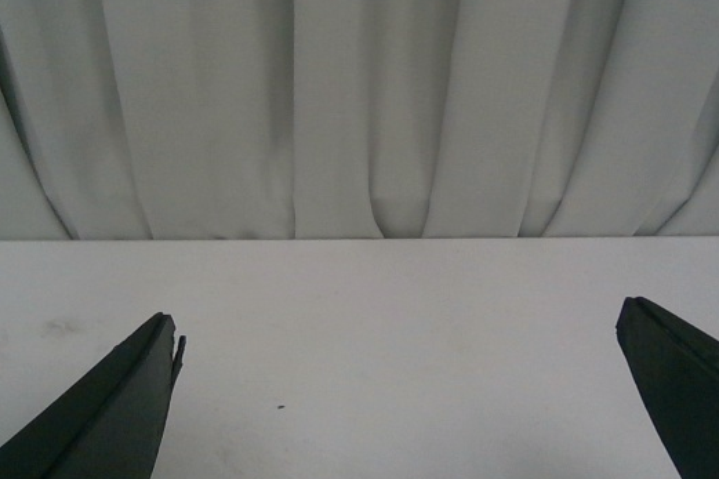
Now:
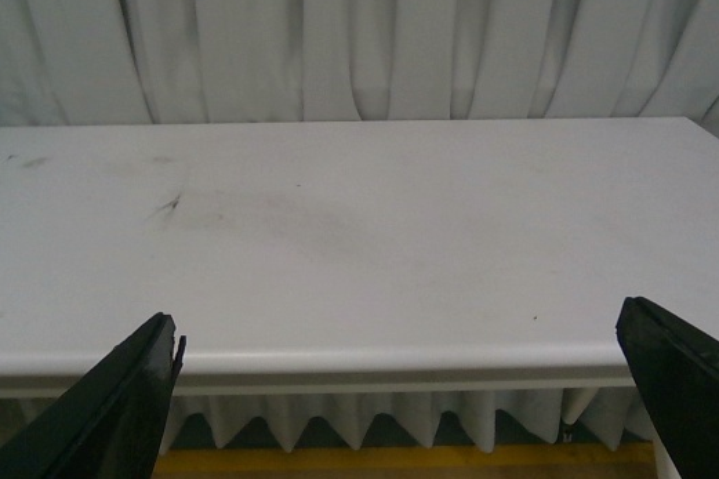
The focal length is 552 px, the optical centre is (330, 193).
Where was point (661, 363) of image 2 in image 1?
on the gripper
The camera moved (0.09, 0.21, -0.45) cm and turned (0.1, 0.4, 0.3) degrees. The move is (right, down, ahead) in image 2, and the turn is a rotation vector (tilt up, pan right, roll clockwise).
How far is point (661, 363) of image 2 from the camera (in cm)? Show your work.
In image 1: it moves with the camera, so can't triangulate
Depth by eye ≈ 8.7 cm
